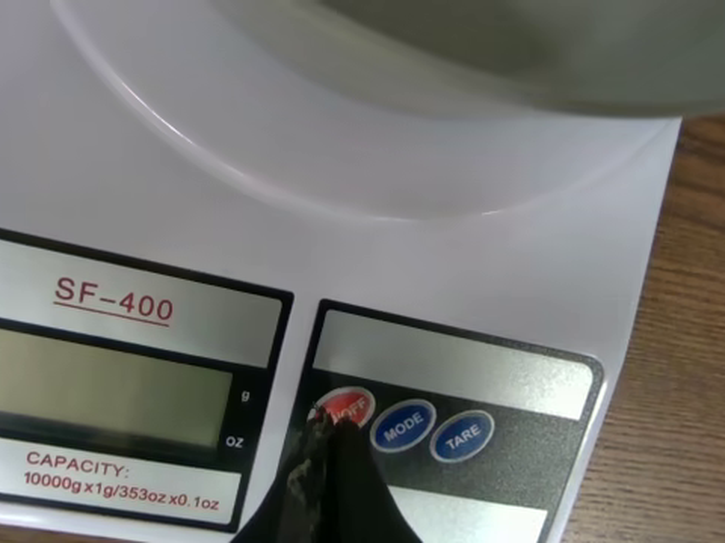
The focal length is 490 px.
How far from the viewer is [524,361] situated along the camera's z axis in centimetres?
11.3

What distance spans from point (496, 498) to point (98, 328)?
97 millimetres

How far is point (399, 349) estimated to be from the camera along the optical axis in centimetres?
10.7

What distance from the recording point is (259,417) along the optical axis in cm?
10.4

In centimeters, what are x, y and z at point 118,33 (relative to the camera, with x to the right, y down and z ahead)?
(-4.3, -4.2, 8.5)

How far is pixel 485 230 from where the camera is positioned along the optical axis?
0.107 m

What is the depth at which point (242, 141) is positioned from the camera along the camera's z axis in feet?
0.308

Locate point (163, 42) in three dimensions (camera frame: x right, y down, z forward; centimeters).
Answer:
(-3.6, -4.1, 8.6)

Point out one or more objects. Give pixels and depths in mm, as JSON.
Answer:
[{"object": "scale", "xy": [83, 166], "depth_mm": 91}, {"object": "red button", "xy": [348, 403], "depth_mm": 107}, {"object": "grey display", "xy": [98, 376], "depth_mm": 97}]

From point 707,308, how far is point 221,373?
0.457ft

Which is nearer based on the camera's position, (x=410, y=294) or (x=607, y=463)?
(x=410, y=294)

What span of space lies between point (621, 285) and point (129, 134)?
11.1 centimetres

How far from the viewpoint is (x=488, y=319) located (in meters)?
0.110

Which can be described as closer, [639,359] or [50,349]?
[50,349]

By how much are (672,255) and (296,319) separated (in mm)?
113

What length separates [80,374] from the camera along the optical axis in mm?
96

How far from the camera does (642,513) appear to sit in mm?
145

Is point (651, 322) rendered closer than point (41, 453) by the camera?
No
